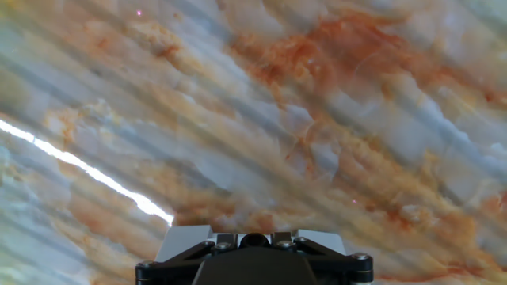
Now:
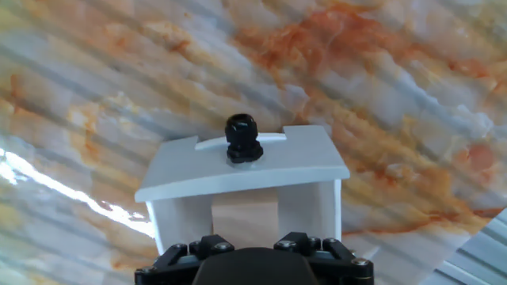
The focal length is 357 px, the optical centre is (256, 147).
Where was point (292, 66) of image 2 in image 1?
[296, 83]
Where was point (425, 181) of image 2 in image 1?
[446, 227]
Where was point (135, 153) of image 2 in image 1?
[115, 167]
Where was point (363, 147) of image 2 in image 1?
[374, 182]
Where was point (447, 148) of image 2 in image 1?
[476, 192]
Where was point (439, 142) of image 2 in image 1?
[466, 184]
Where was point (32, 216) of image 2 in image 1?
[7, 223]
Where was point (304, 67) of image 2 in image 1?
[310, 86]
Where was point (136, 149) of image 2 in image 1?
[117, 162]
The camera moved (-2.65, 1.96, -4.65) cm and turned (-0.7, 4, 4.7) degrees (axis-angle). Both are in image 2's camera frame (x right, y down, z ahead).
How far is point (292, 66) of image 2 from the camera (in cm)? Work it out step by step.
In image 1: (296, 83)
Lens distortion: small
Corrected for the turn = (296, 83) rotated by (0.7, -4, -4.7) degrees = (265, 77)
Disparity in x = 265 - 292 = -27 px
Pixels from centre = 265 - 256 = 9 px
Depth = (focal length × move right - pixels from centre × move ahead) / disparity = (357 × (-2.65) - 9 × (-4.65)) / (-27) = (-946.05 - (-41.85)) / (-27) = -904.2 / (-27) = 33.5 cm
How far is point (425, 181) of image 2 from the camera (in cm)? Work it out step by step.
In image 1: (446, 227)
Lens distortion: small
Corrected for the turn = (446, 227) rotated by (0.7, -4, -4.7) degrees = (420, 206)
Disparity in y = 206 - 181 = 25 px
Pixels from centre = 206 - 147 = 59 px
Depth = (focal length × move down - pixels from centre × move ahead) / disparity = (357 × 1.96 - 59 × (-4.65)) / 25 = (699.72 - (-274.35)) / 25 = 974.07 / 25 = 39.0 cm
